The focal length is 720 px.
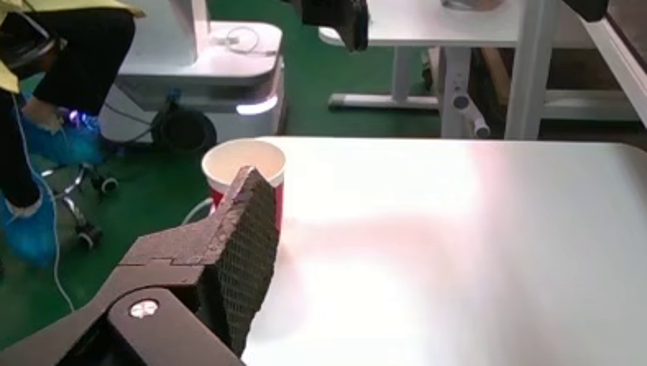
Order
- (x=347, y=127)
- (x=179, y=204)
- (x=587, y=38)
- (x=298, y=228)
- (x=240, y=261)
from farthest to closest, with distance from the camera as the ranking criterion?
(x=347, y=127) → (x=179, y=204) → (x=587, y=38) → (x=298, y=228) → (x=240, y=261)

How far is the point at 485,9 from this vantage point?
59.13 inches

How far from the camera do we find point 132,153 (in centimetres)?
249.2

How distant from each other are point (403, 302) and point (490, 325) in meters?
0.092

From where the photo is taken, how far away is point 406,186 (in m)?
0.906

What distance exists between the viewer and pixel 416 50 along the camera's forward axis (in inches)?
104.15

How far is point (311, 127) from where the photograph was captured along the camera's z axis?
2.637 metres

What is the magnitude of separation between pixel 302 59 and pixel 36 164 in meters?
1.261

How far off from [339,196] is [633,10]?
16.64 inches

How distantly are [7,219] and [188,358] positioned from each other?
1.976 m

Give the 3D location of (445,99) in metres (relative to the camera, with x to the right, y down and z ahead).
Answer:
(0.272, -0.185, 1.561)

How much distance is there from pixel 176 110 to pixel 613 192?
1739 millimetres

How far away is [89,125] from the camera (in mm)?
2302

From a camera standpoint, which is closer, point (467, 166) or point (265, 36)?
point (467, 166)

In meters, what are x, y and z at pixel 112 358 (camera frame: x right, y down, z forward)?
(-0.028, 0.024, 0.106)

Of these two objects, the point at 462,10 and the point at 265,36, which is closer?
the point at 462,10

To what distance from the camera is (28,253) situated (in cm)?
195.7

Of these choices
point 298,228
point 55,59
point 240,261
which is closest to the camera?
point 240,261

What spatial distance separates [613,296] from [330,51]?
8.268ft

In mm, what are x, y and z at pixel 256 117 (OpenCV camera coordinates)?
(-203, -213, 2372)

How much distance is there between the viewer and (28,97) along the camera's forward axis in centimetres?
217.1

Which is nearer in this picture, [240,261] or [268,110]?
[240,261]

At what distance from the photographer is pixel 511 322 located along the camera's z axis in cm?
70.6
